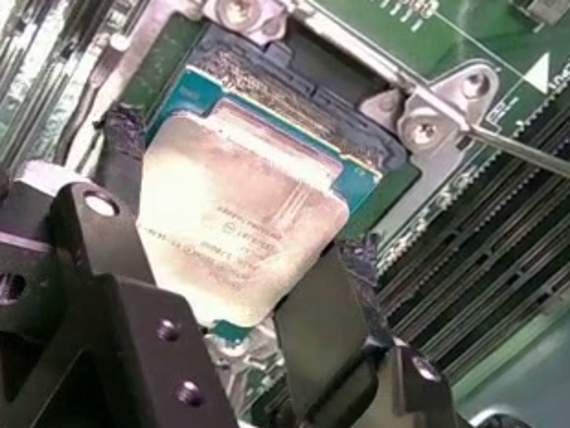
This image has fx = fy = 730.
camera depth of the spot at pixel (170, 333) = 84 mm.
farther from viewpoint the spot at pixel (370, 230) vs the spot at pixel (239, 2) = The spot at pixel (370, 230).
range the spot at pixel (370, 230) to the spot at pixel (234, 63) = 53 mm.
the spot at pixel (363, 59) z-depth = 148 mm.
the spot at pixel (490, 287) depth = 187 mm.
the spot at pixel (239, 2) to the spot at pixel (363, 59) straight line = 26 mm.
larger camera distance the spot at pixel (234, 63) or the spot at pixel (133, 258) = The spot at pixel (234, 63).
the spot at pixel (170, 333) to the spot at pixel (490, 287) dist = 120 mm.
